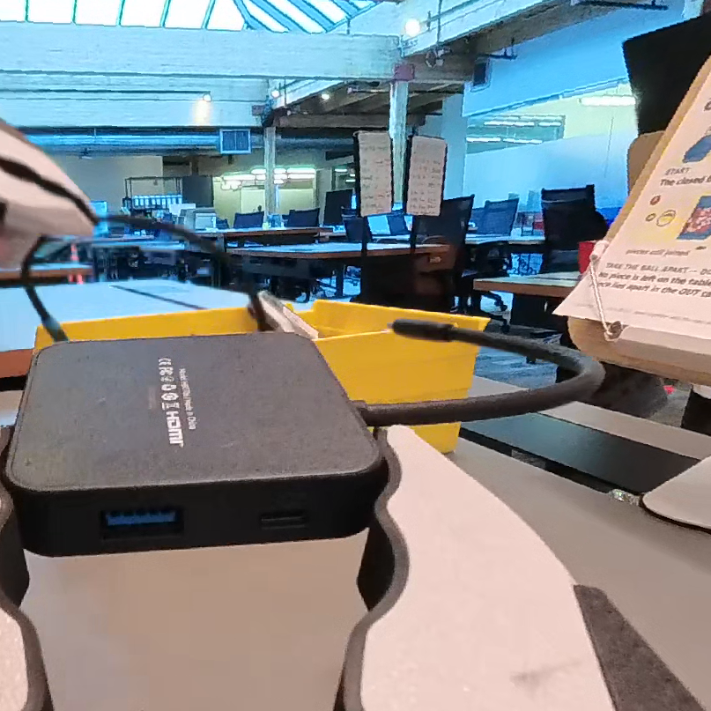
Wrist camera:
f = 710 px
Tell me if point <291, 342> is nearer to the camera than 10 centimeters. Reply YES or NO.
NO
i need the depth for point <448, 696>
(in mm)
Depth: 74 millimeters.
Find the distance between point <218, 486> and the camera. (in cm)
About 10.8 centimeters from the camera.
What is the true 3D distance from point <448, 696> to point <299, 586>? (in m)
The distance is about 0.285 meters.
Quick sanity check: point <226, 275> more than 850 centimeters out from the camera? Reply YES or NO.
NO
